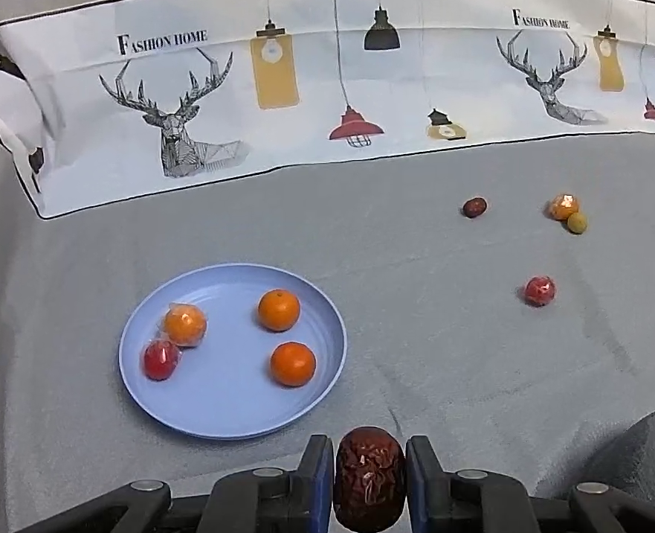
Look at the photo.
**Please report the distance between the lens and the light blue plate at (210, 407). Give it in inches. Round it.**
I'd say 18 in.

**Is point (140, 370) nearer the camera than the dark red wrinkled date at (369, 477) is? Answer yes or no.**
no

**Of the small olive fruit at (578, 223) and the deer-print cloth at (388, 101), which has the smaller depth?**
I'd say the small olive fruit.

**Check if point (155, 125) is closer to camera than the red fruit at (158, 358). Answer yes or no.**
no

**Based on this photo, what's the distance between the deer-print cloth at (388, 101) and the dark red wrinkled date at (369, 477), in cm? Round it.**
Roughly 77 cm in a straight line.

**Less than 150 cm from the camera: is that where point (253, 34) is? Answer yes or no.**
yes

